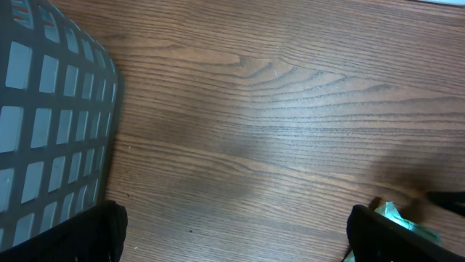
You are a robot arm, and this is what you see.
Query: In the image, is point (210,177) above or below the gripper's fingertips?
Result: above
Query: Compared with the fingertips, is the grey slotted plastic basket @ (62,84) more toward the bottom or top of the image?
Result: top
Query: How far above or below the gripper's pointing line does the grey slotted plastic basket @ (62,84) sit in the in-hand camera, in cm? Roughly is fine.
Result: up 3cm
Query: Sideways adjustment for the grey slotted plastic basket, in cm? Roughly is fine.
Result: left 12cm
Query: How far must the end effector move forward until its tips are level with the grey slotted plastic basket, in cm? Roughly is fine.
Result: 9cm
